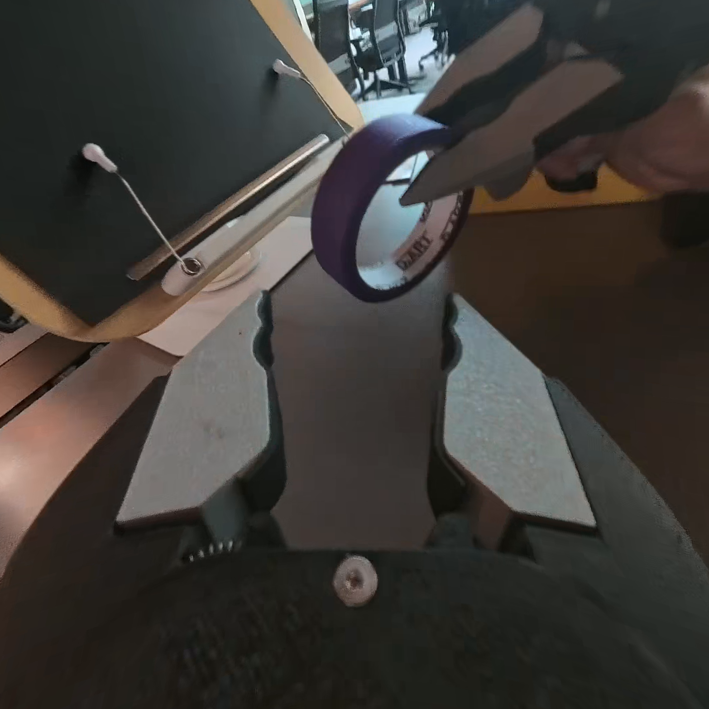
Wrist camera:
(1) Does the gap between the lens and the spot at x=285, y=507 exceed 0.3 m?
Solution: no
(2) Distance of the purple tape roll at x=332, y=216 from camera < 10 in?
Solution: yes
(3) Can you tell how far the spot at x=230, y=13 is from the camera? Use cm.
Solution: 28.6 cm
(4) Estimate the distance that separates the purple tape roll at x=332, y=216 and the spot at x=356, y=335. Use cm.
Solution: 13.4 cm
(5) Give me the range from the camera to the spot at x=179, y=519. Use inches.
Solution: 2.5 in
